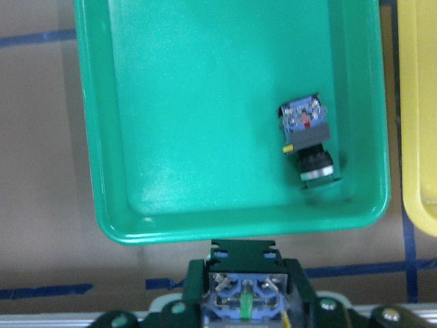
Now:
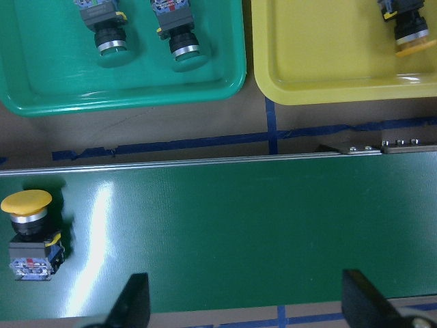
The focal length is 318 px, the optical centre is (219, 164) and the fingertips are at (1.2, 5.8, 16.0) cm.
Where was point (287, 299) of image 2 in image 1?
out of view
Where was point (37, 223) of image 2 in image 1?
out of view
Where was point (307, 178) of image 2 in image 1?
out of view
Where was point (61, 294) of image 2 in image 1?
out of view
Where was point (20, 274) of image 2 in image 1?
out of view
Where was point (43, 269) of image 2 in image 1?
out of view
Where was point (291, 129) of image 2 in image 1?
[434, 258]
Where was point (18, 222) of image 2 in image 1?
out of view
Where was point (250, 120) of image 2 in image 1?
[384, 247]
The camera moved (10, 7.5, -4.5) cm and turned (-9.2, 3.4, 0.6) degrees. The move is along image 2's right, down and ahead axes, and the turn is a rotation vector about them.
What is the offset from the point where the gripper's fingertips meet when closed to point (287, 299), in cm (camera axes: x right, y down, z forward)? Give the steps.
Same point in image 1: out of view, so can't triangulate
Estimated depth ≈ 32.0 cm
Right of the camera = (x - centre x) × depth / focal length = (287 - 219) × 32.0 / 318 = 6.8 cm
Down from the camera = (y - centre y) × depth / focal length = (299 - 164) × 32.0 / 318 = 13.6 cm
From the fingertips = (right, down, depth) - fingertips = (6.8, 13.6, 32.0) - (1.2, 5.8, 16.0) = (5.6, 7.8, 16.0) cm
Would closing now pinch that exact spot? no
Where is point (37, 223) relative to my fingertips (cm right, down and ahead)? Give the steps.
Same point in image 1: out of view, so can't triangulate
Estimated depth ≈ 28.3 cm
Right of the camera = (x - centre x) × depth / focal length = (37 - 219) × 28.3 / 318 = -16.2 cm
Down from the camera = (y - centre y) × depth / focal length = (223 - 164) × 28.3 / 318 = 5.3 cm
From the fingertips = (right, down, depth) - fingertips = (-16.2, 5.3, 28.3) - (1.2, 5.8, 16.0) = (-17.4, -0.5, 12.3) cm
Would closing now pinch that exact spot? no
